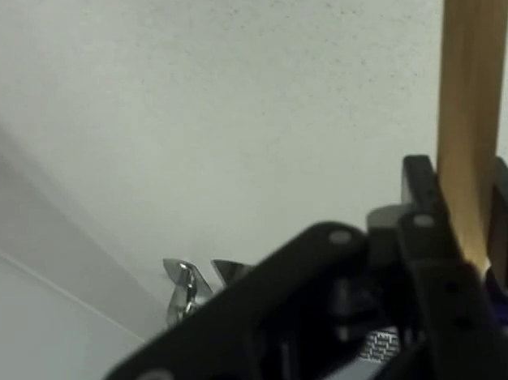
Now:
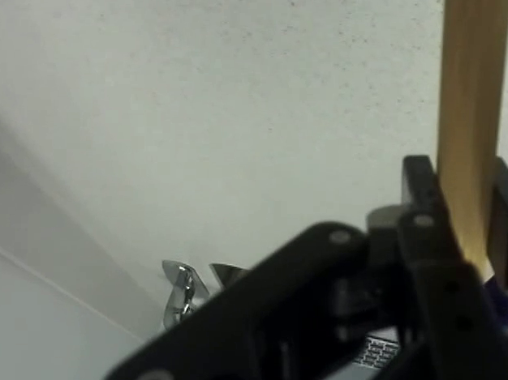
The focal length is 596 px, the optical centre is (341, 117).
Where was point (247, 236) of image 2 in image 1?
[249, 231]
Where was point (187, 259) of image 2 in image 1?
[188, 257]
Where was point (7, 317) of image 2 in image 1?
[8, 319]
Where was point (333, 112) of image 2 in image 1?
[327, 92]
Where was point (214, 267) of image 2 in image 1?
[216, 264]
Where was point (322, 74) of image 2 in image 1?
[313, 52]
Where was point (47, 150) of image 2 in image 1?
[41, 146]
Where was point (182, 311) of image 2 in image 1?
[184, 310]
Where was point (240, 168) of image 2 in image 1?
[236, 157]
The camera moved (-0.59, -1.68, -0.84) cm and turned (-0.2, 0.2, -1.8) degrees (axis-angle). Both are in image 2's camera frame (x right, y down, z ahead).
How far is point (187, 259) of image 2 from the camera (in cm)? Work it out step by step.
Match in image 1: (188, 257)
Lens distortion: small
Without the rotation = (188, 257) rotated by (0.2, -0.2, 1.8) degrees = (182, 250)
Disparity in y = 250 − 259 = -9 px, too small to triangulate
Depth ≈ 95.5 cm
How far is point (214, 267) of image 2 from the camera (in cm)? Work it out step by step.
Match in image 1: (216, 264)
Lens distortion: small
Without the rotation = (216, 264) rotated by (0.2, -0.2, 1.8) degrees = (209, 258)
Disparity in y = 258 − 267 = -9 px, too small to triangulate
Depth ≈ 97.0 cm
